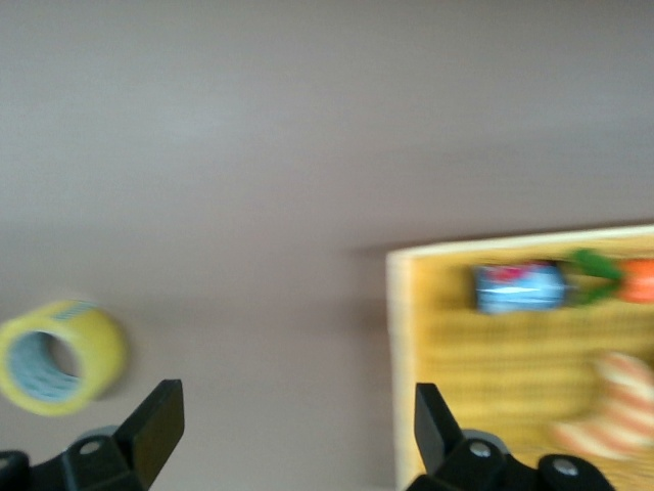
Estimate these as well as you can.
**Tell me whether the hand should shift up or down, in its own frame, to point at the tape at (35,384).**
down

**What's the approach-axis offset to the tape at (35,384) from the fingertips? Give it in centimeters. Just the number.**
24.2

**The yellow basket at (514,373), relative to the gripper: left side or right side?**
right

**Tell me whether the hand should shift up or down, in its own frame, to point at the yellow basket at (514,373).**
down

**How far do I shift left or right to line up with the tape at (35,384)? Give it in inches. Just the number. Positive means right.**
-11.7

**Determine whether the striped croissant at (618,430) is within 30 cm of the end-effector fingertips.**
no

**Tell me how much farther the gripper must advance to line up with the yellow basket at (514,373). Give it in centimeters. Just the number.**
24.2

